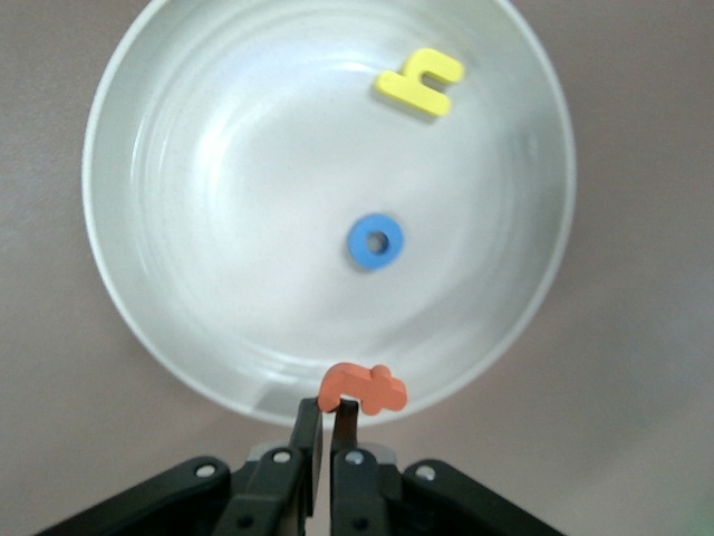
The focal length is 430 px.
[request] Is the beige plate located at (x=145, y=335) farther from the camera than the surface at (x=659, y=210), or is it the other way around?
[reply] The surface at (x=659, y=210) is more distant.
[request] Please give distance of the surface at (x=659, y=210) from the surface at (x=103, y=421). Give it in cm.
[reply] I'd say 30.6 centimeters.
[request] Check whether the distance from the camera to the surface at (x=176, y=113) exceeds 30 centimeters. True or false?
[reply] False
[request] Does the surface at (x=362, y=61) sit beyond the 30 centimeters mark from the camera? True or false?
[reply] False
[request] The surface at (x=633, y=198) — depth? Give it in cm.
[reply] Somewhere near 22.6 centimeters.
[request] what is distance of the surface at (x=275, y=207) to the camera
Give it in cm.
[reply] Estimated at 18.9 centimeters.
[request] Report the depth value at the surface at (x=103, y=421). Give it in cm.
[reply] About 20.7 centimeters from the camera.
